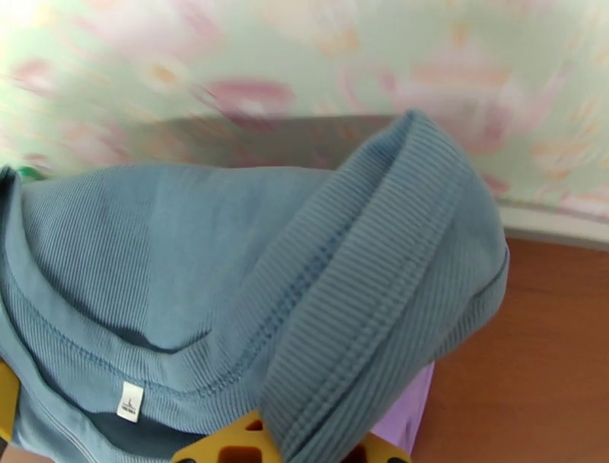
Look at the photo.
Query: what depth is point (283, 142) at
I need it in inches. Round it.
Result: 9in
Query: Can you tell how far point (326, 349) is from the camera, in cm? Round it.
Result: 7cm
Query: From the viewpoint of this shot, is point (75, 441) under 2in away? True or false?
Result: false
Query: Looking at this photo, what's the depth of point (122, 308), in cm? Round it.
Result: 11cm
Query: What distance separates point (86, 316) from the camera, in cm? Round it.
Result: 11cm
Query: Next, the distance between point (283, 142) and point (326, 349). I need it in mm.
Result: 194mm
